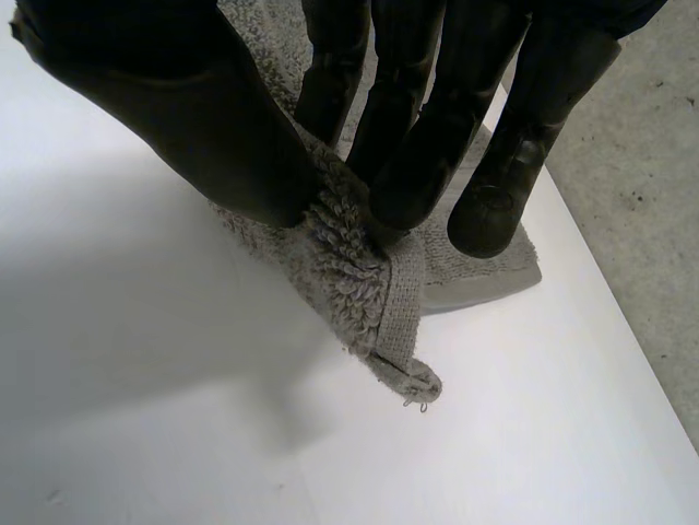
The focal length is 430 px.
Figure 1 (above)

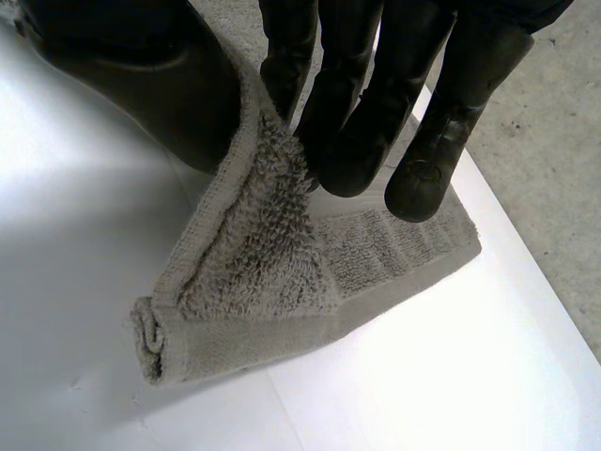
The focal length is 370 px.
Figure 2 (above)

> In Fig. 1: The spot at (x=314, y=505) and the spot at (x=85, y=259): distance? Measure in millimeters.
111
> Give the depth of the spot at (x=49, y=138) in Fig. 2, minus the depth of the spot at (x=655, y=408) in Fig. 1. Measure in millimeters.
-317
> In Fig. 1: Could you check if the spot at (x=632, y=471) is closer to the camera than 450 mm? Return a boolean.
true
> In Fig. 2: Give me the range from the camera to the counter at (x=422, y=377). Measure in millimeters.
229
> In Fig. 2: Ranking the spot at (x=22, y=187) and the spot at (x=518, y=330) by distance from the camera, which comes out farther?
spot at (x=518, y=330)
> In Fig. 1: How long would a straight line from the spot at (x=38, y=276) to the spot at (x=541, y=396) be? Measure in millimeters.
285
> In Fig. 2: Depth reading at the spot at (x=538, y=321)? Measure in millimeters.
435
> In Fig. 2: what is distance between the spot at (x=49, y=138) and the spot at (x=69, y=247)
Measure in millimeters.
49
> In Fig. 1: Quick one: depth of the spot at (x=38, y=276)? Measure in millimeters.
123
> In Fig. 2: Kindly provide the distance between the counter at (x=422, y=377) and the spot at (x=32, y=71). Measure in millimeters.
261
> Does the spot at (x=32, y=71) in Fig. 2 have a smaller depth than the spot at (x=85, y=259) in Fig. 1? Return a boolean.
false
